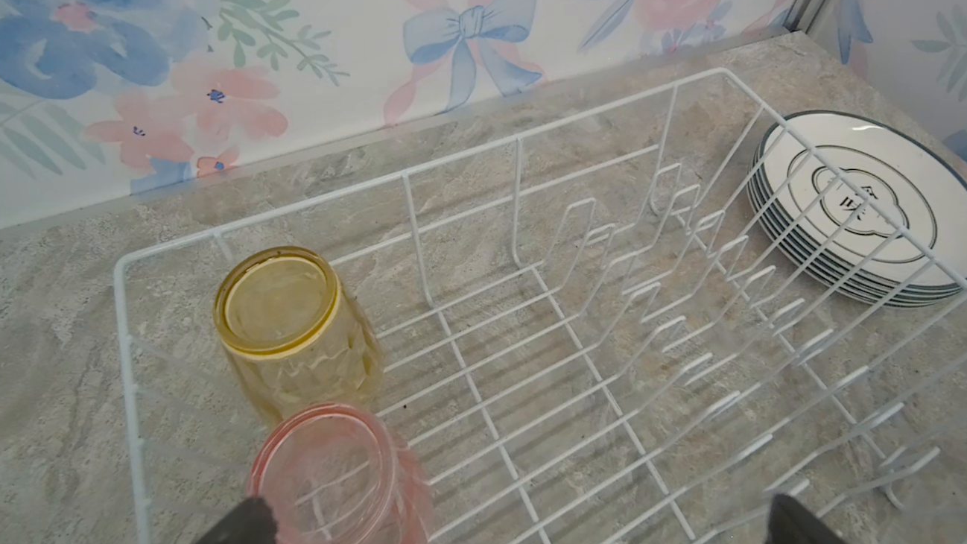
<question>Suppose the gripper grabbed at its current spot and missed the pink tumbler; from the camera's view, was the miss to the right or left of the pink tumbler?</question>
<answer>Right</answer>
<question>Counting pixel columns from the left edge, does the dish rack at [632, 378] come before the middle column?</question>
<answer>No</answer>
